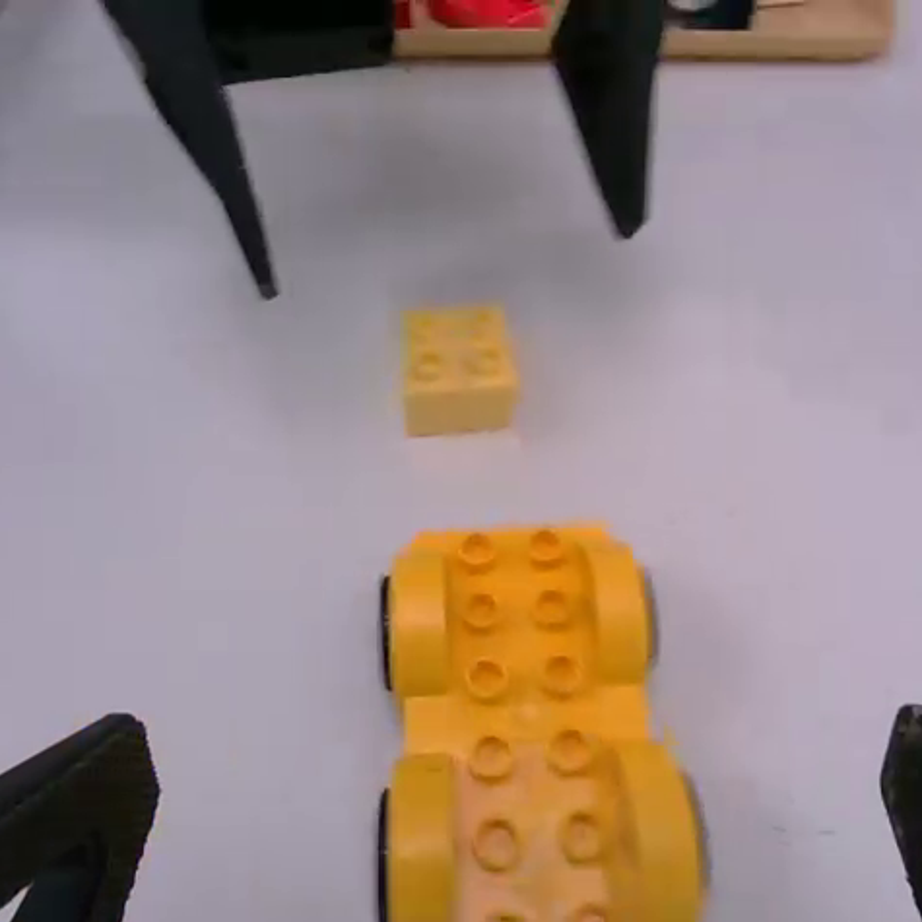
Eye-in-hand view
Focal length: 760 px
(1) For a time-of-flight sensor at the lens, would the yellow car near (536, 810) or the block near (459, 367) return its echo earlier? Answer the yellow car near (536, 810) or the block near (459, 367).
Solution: the yellow car
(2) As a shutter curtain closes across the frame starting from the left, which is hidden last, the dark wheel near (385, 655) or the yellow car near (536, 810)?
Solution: the yellow car
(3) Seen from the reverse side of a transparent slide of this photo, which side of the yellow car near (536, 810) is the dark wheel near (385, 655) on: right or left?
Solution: right
